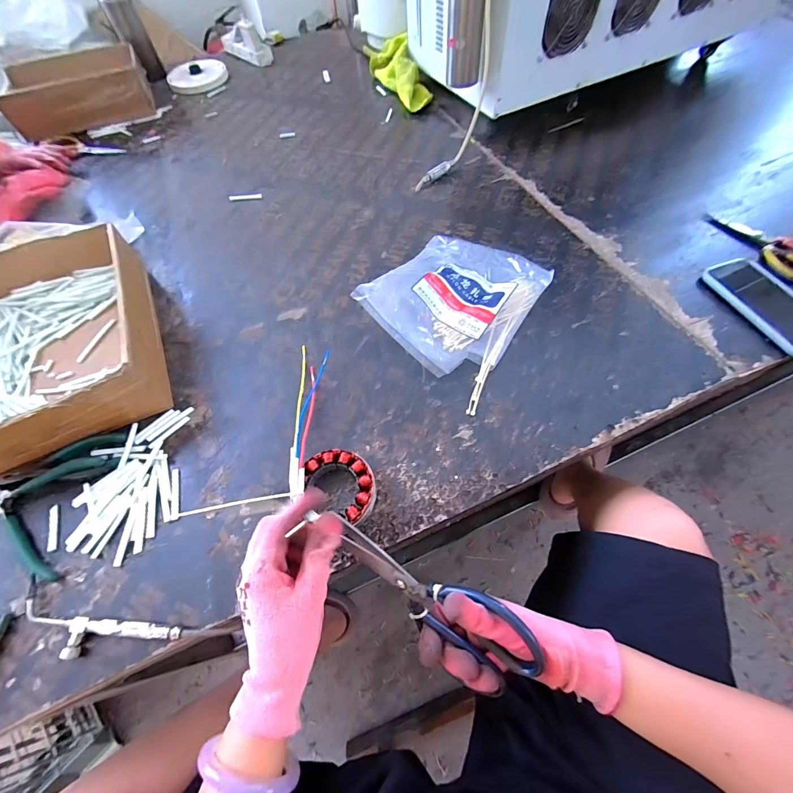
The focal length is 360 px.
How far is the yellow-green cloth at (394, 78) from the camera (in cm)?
87.7
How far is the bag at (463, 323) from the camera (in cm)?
50.2
